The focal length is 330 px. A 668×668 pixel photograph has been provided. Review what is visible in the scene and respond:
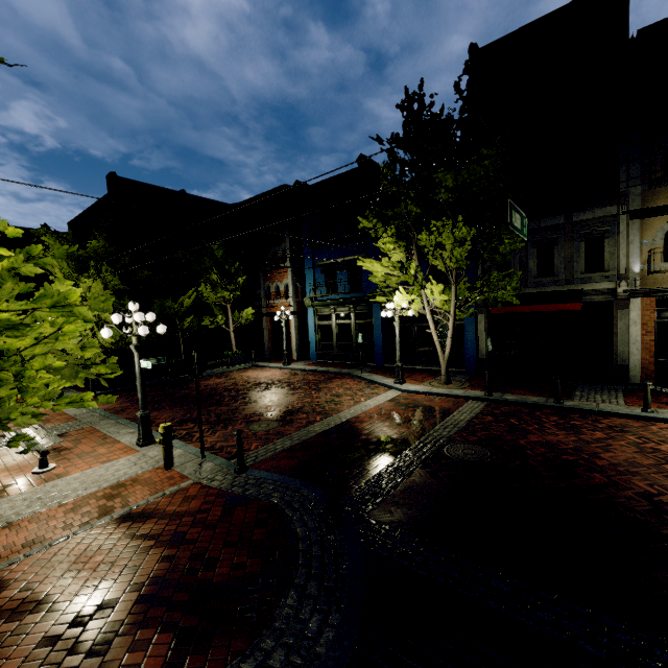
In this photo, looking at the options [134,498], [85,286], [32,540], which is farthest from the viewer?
[85,286]

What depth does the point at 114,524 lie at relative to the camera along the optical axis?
534 cm

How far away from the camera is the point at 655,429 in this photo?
8.20m

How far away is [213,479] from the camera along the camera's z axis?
6.60 meters

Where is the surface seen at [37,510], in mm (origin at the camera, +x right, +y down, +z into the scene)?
(-5175, 3083, 5820)

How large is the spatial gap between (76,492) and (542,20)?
21079mm

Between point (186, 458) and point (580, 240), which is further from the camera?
point (580, 240)

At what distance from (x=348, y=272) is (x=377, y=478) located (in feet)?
49.4

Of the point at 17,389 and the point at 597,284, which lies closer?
the point at 17,389

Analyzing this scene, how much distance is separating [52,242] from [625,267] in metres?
23.2

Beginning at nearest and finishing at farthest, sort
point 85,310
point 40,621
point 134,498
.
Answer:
point 85,310
point 40,621
point 134,498

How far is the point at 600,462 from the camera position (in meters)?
6.70

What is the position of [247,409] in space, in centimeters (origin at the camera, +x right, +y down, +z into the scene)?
(-308, 270, 1194)

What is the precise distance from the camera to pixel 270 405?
40.4 ft

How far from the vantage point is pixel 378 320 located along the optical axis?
61.3 ft

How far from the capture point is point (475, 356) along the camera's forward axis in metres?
15.6

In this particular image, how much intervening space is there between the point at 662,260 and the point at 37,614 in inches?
707

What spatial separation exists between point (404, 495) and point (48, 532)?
5.77 metres

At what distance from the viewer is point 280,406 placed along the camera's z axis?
12.1 m

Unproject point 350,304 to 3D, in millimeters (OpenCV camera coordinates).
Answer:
(960, -1766, 19828)

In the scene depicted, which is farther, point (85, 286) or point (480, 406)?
point (85, 286)

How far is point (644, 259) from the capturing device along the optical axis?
1212cm

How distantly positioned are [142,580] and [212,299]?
18201mm
